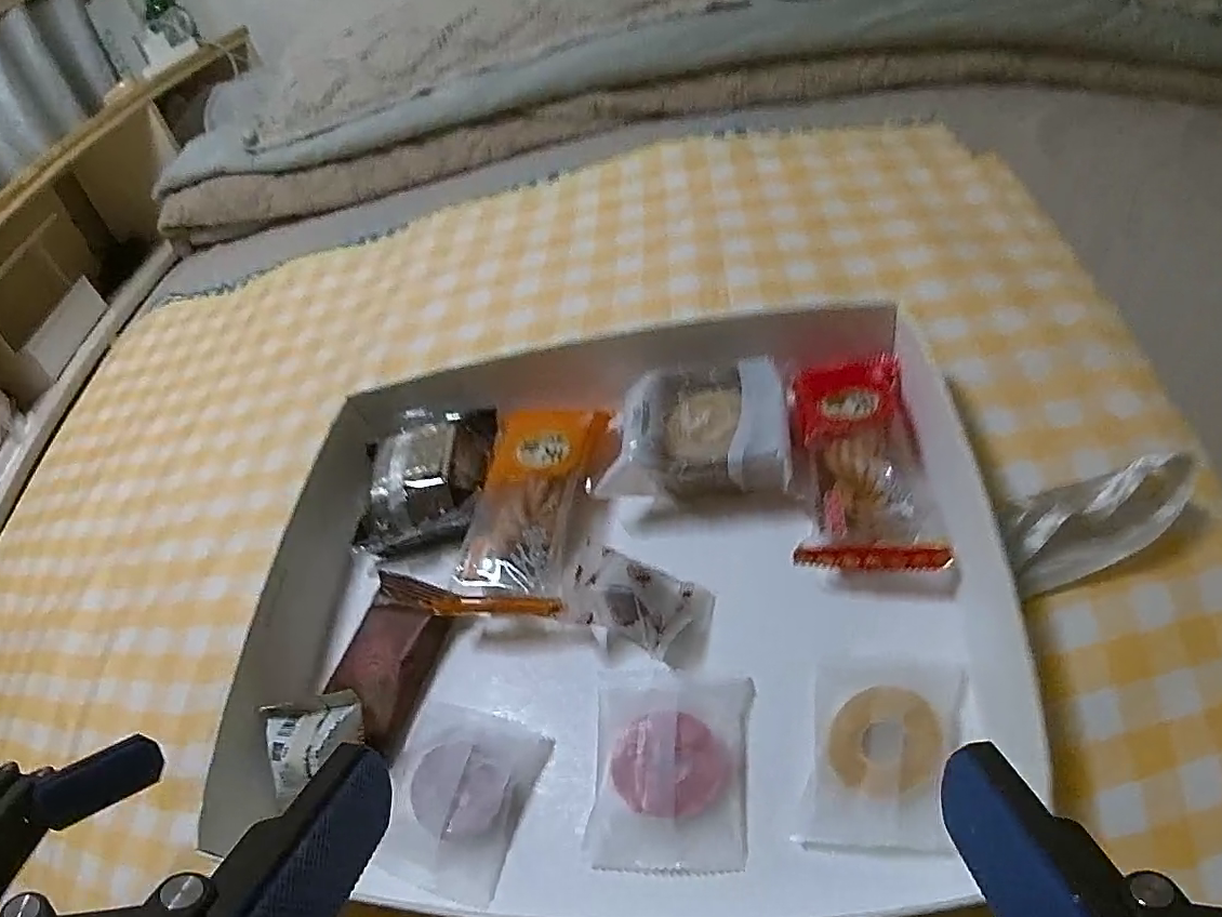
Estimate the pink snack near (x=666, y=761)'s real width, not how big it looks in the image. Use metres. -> 0.044 m.
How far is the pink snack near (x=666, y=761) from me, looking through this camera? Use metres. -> 0.253 m.
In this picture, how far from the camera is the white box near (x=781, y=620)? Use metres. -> 0.277 m.
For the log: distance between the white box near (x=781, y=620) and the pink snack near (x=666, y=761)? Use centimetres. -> 7.6 cm.
